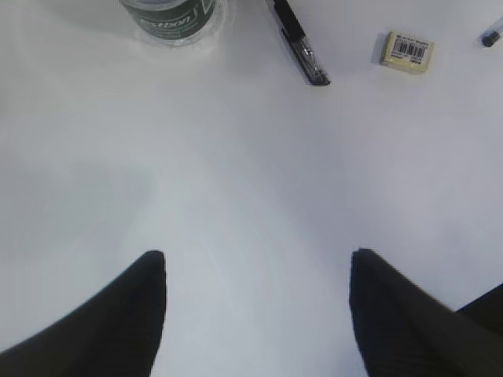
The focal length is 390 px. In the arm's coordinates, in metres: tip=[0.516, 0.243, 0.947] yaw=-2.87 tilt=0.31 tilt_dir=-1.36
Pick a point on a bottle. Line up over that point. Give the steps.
Bottle: at (178, 23)
Spot straight below the gripper: (250, 204)
Error right in the image ≈ -0.045 m
Error up in the image ≈ 0.114 m
Image right, in the arm's axes = (cos(yaw), sin(yaw)) = (cos(-2.87), sin(-2.87)) = (-0.963, -0.268)
Image up, in the arm's axes = (-sin(yaw), cos(yaw)) = (0.268, -0.963)
Move = error right × image right + error up × image up = -0.045 × (-0.963, -0.268) + 0.114 × (0.268, -0.963) = (0.074, -0.098) m
Target = tip + move = (0.516, 0.243) + (0.074, -0.098) = (0.590, 0.145) m
Length of the move = √(0.074² + (-0.098)²) = 0.123 m
Lined up before moving (within 0.02 m)? 0.123 ≥ 0.02, so no
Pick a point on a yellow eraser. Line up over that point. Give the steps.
Yellow eraser: at (407, 53)
Spot straight below the gripper: (250, 204)
Error right in the image ≈ 0.111 m
Error up in the image ≈ 0.111 m
Image right, in the arm's axes = (cos(yaw), sin(yaw)) = (cos(-2.87), sin(-2.87)) = (-0.963, -0.268)
Image up, in the arm's axes = (-sin(yaw), cos(yaw)) = (0.268, -0.963)
Move = error right × image right + error up × image up = 0.111 × (-0.963, -0.268) + 0.111 × (0.268, -0.963) = (-0.077, -0.137) m
Target = tip + move = (0.516, 0.243) + (-0.077, -0.137) = (0.439, 0.106) m
Length of the move = √((-0.077)² + (-0.137)²) = 0.157 m
Lined up before moving (within 0.02 m)? 0.157 ≥ 0.02, so no
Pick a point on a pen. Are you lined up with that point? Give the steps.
Pen: at (292, 31)
Spot straight below the gripper: (250, 204)
Error right in the image ≈ 0.028 m
Error up in the image ≈ 0.127 m
Image right, in the arm's axes = (cos(yaw), sin(yaw)) = (cos(-2.87), sin(-2.87)) = (-0.963, -0.268)
Image up, in the arm's axes = (-sin(yaw), cos(yaw)) = (0.268, -0.963)
Move = error right × image right + error up × image up = 0.028 × (-0.963, -0.268) + 0.127 × (0.268, -0.963) = (0.007, -0.130) m
Target = tip + move = (0.516, 0.243) + (0.007, -0.130) = (0.523, 0.113) m
Length of the move = √(0.007² + (-0.130)²) = 0.130 m
Lined up (within 0.02 m)? 0.130 ≥ 0.02, so no
